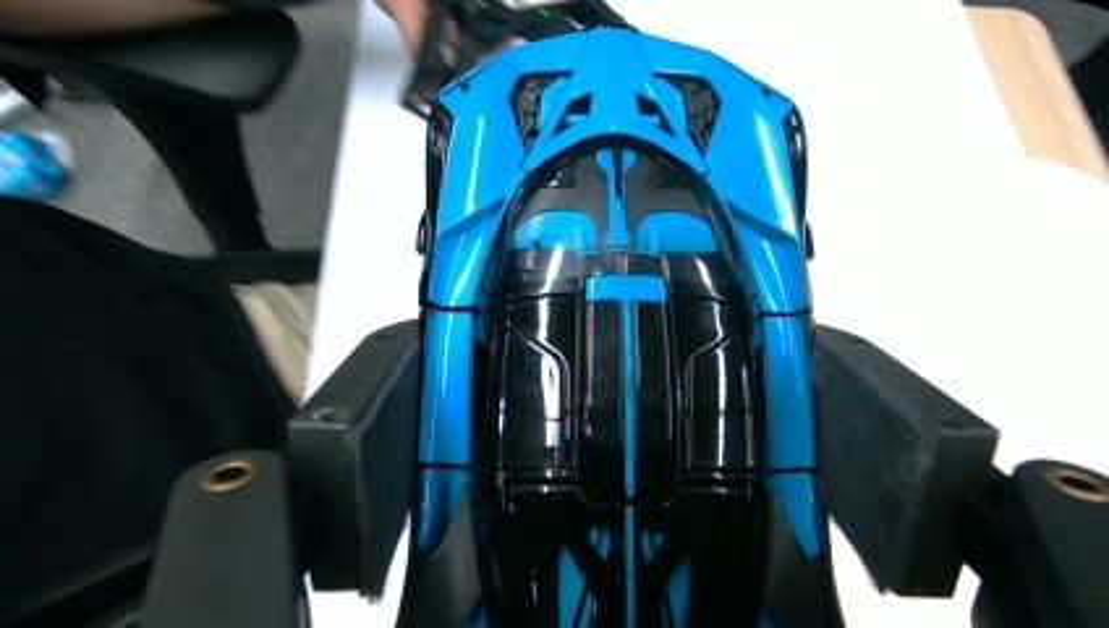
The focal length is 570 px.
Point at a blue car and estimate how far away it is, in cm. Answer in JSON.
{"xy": [618, 501], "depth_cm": 7.5}
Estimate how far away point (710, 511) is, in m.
0.076
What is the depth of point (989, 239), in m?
0.398
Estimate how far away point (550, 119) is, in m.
0.090
